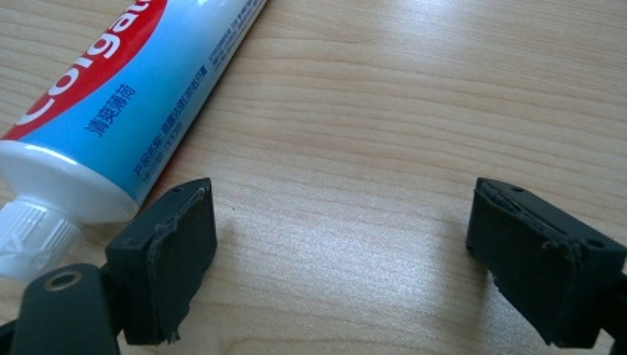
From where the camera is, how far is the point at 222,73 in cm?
14.1

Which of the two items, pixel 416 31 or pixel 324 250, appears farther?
pixel 416 31

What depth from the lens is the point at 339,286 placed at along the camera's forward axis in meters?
0.100

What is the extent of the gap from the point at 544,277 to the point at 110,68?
12.3 cm

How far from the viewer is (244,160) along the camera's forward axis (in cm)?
12.0

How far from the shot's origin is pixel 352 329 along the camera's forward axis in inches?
3.71

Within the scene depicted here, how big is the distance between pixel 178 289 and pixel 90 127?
1.98 inches

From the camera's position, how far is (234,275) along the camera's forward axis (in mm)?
101

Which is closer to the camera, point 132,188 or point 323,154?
point 132,188

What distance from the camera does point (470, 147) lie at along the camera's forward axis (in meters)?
0.123

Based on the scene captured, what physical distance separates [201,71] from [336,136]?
0.054 m

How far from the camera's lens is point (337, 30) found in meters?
0.153

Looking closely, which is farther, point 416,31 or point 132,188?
point 416,31

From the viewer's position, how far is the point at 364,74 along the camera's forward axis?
0.459 feet

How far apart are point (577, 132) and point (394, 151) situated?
7.4cm

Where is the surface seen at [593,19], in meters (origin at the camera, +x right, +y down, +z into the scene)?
(0.136, -0.076, 0.155)

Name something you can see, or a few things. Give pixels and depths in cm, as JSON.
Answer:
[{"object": "glossy toothpaste tube", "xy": [141, 96], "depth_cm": 9.5}]

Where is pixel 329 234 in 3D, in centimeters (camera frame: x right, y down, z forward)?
(0.5, 1.9, 10.7)
